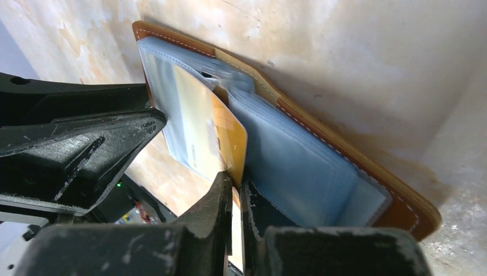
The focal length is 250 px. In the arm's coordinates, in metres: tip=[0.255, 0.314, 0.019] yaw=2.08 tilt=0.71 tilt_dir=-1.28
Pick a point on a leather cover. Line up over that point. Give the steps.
Leather cover: pixel (411, 215)
Going straight down, the gripper lands at: (245, 166)
Gap right in the picture ≈ 0.080 m
Gap up in the picture ≈ 0.042 m (as if seen from straight overhead; perspective puts the point's pixel below the landing spot)
Picture right, in the arm's axes = (cos(yaw), sin(yaw)) = (cos(2.08), sin(2.08)) = (-0.487, 0.873)
Picture up, in the arm's axes = (-sin(yaw), cos(yaw)) = (-0.873, -0.487)
Move = gap right * picture right + gap up * picture up = 0.080 * (-0.487, 0.873) + 0.042 * (-0.873, -0.487) = (-0.076, 0.049) m
New position = tip + move = (0.255, 0.314) + (-0.076, 0.049) = (0.179, 0.363) m
Length of the move = sqrt((-0.076)^2 + 0.049^2) = 0.090 m
Lined up to begin with (within 0.02 m)? 0.090 >= 0.02, so no
